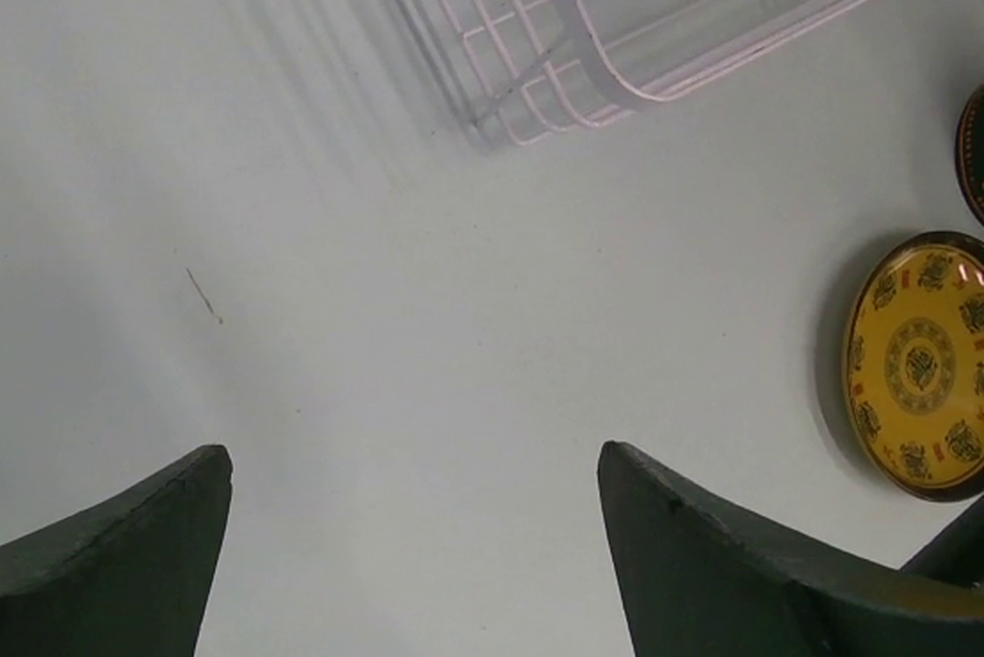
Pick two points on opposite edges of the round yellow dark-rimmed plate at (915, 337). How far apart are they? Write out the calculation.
Actual size ≈ 13.8 cm
Edge pixels: (913, 239), (913, 494)
Apparent size = 494 - 239 = 255 px
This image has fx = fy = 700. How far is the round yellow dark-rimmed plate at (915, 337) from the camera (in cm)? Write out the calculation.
Distance from the camera = focal length · actual size / apparent size = 700 · 13.8 / 255 = 37.9 cm
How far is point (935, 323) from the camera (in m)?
0.393
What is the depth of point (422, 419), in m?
0.303
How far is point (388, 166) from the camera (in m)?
0.296
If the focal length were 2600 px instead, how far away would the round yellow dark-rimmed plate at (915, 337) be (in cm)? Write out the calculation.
Distance from the camera = focal length · actual size / apparent size = 2600 · 13.8 / 255 = 140.7 cm
